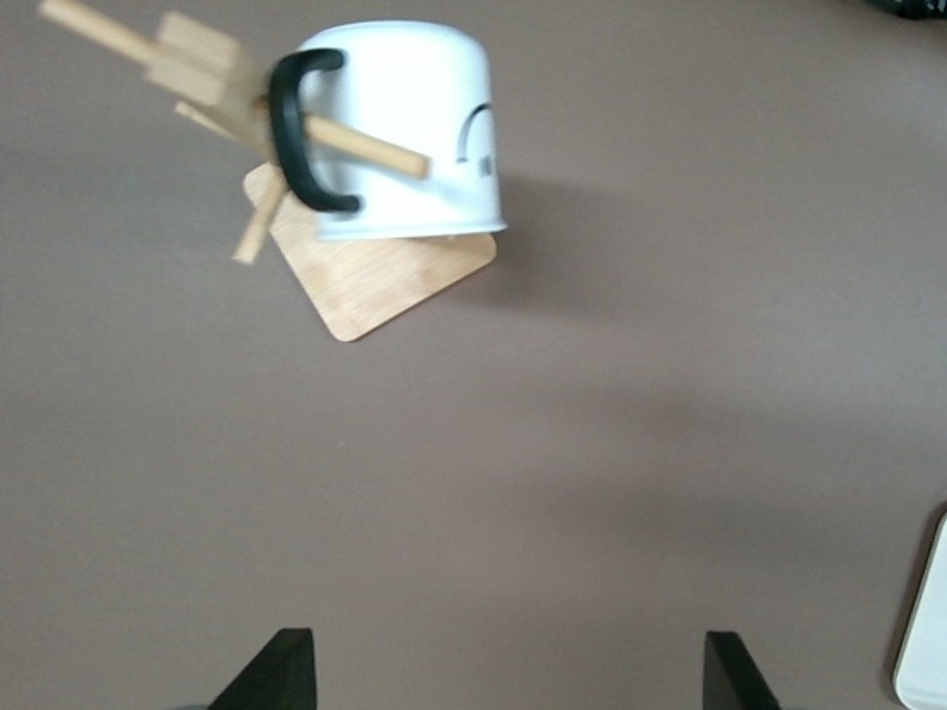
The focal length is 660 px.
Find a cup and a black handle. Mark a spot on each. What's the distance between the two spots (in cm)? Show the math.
Cup: pixel (400, 81), depth ≈ 26.6 cm
Black handle: pixel (285, 115), depth ≈ 24.9 cm
Offset in the image plane ≈ 4.5 cm
Depth offset = 26.6 - 24.9 = 1.7 cm
Straight-line distance = √(offset in the image plane² + depth offset²) = √(4.5² + 1.7²) = 4.8 cm
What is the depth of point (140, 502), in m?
0.59
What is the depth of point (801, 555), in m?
0.64
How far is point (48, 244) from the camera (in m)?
0.55
